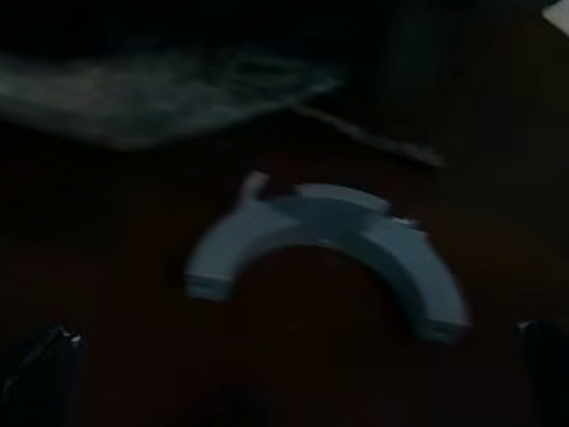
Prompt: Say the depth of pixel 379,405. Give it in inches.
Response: 7 in or so.

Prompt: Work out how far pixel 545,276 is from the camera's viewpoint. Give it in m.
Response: It's about 0.21 m away.

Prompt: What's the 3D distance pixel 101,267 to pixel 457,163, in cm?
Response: Roughly 11 cm.

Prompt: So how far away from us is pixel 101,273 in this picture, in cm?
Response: Close to 18 cm.

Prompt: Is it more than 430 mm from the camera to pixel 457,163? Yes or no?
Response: no

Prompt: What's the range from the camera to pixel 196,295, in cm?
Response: Roughly 18 cm from the viewpoint.

